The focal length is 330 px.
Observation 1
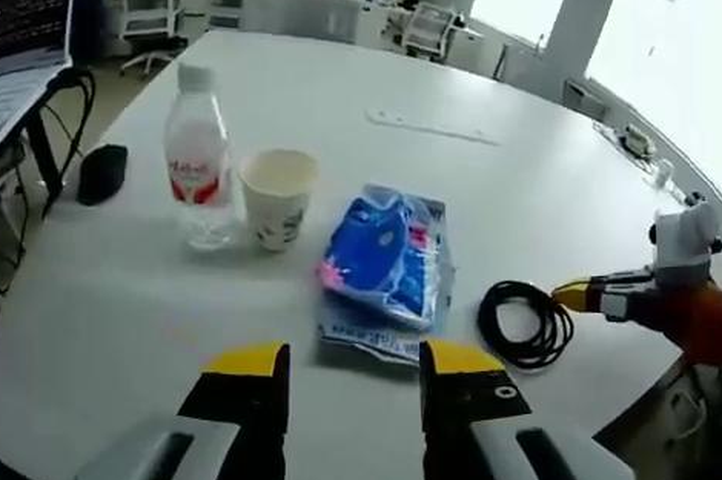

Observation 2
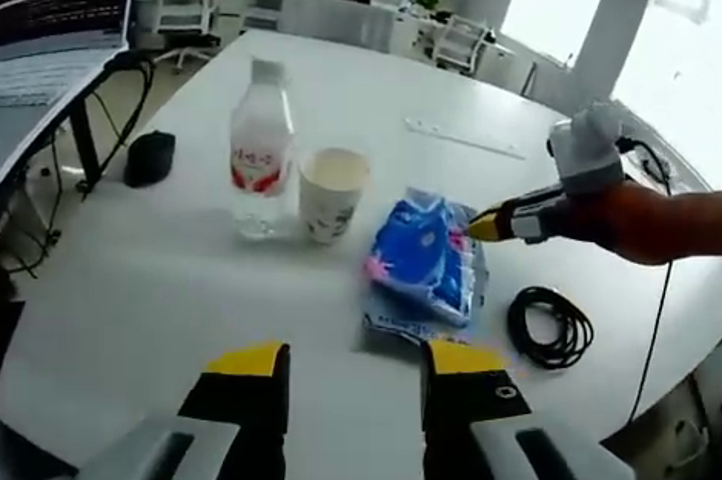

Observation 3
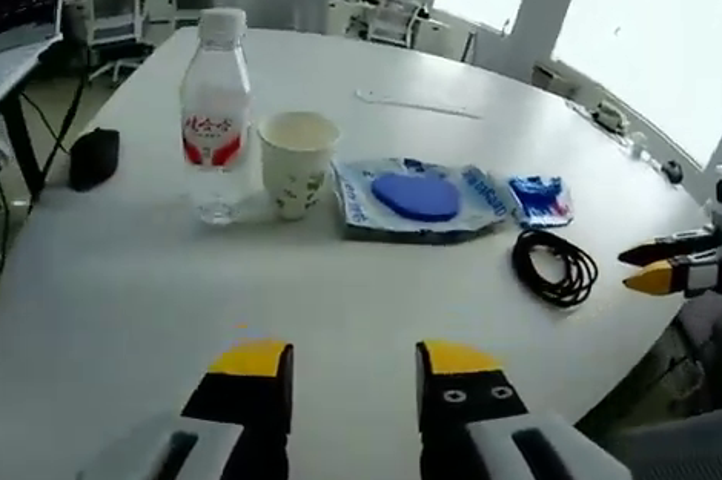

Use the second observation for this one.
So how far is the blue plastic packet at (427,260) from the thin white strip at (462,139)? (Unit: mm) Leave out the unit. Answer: 410
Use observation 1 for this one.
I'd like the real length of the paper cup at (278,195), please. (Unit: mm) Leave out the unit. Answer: 94
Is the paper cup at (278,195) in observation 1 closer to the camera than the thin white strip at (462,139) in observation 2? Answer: yes
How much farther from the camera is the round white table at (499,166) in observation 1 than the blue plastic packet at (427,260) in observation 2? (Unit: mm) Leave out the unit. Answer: 271
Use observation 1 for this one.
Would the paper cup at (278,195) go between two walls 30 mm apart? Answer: no
